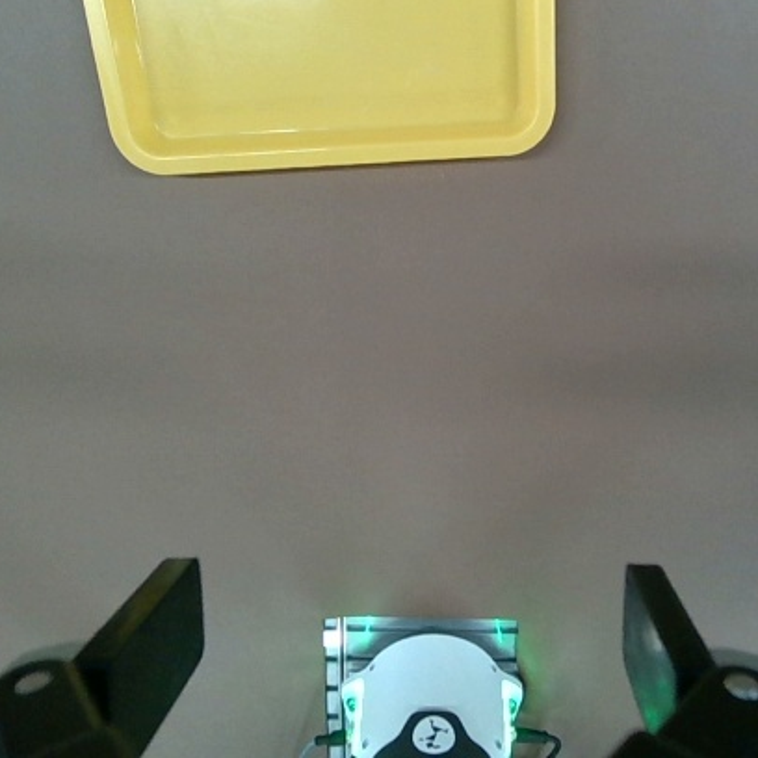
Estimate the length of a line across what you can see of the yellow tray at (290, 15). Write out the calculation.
Actual size ≈ 33.4 cm
Opposite edges: (88, 20), (552, 20)
Size in pixels = 552 − 88 = 464 px
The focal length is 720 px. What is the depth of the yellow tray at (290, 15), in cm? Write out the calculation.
Depth = focal length × actual size ÷ size in pixels = 720 × 33.4 ÷ 464 = 51.8 cm
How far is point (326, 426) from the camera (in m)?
0.652
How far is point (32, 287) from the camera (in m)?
0.599
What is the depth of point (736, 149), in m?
0.581
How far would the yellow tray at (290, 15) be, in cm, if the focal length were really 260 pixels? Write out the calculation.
Depth = focal length × actual size ÷ size in pixels = 260 × 33.4 ÷ 464 = 18.7 cm
